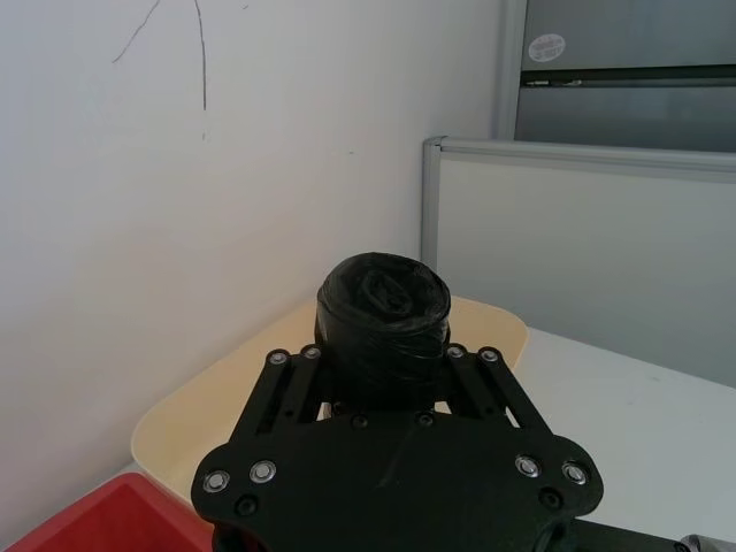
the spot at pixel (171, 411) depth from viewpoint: 42.0cm
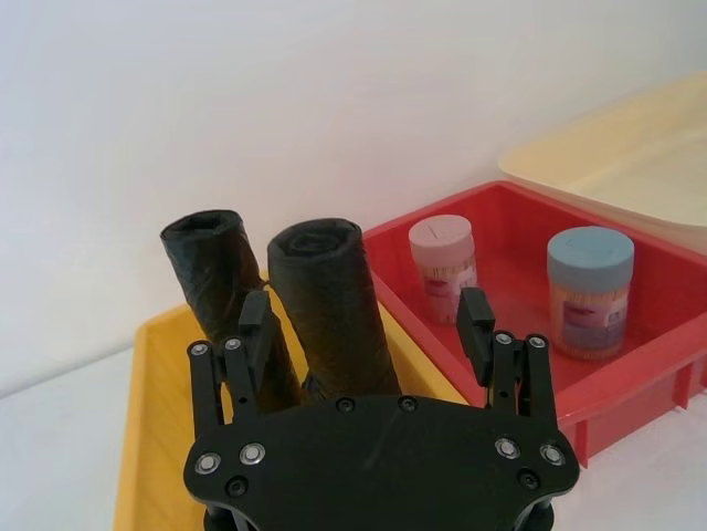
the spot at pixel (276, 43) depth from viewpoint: 40.0cm
